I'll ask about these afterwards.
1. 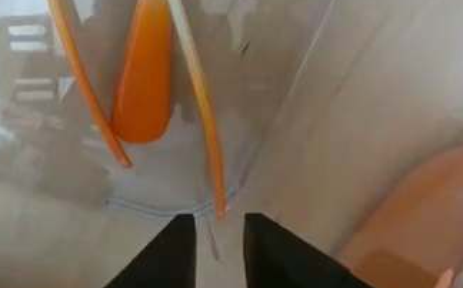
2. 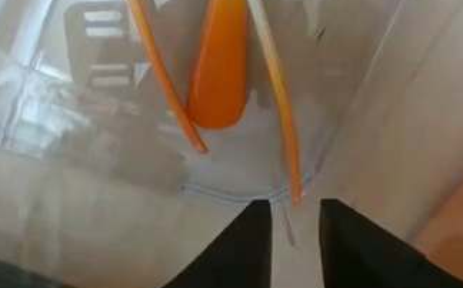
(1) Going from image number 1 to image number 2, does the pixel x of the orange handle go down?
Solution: No
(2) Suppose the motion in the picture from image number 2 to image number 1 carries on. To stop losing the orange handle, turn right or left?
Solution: Left
